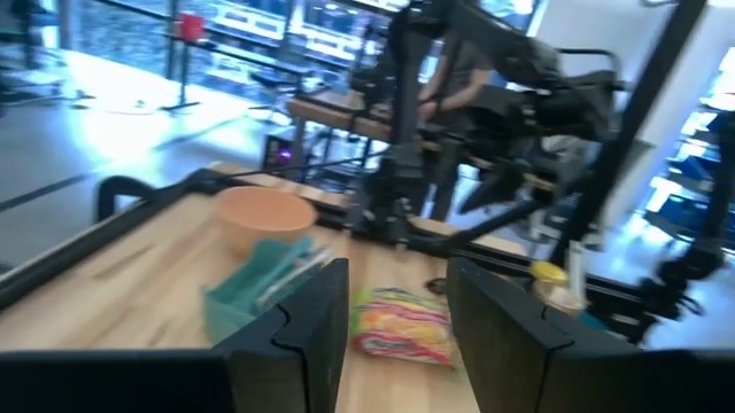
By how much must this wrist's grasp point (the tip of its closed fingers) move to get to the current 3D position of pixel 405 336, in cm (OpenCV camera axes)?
(3.2, 12.9, 32.5)

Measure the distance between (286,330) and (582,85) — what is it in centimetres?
47.5

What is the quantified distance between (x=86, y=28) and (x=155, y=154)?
2668mm

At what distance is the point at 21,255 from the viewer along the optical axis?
1.69 m

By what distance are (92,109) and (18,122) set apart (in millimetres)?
754

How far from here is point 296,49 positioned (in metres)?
4.20

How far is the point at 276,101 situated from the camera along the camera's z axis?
14.556 ft

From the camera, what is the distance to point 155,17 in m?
4.27

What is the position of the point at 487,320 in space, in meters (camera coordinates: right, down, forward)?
(0.025, 0.024, 0.079)

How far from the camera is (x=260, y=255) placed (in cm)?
50.4

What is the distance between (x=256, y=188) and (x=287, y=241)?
148 mm

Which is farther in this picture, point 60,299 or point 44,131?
point 44,131

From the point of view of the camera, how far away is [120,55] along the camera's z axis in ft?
14.62

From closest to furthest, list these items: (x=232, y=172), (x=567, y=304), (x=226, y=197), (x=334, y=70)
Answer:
1. (x=567, y=304)
2. (x=226, y=197)
3. (x=232, y=172)
4. (x=334, y=70)

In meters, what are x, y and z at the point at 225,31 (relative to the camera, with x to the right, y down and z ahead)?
(-1.646, -2.041, 4.215)

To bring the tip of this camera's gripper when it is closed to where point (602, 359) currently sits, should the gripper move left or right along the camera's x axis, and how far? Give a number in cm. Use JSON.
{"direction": "right", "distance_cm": 2.0}

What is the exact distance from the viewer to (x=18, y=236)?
180.1 cm

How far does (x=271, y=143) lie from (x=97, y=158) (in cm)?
132.8

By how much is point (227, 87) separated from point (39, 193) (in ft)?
8.84

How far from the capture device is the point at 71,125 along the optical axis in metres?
3.24

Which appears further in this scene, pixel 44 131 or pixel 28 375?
pixel 44 131

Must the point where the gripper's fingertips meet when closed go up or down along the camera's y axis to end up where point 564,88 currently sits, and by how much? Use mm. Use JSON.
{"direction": "up", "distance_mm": 161}

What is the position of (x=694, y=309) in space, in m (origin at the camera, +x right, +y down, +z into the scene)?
(0.665, 0.204, 0.754)

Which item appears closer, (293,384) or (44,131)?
(293,384)

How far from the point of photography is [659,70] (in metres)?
0.59

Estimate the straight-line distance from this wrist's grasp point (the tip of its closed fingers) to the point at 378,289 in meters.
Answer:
0.42

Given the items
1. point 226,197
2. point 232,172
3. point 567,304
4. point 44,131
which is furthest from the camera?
point 44,131
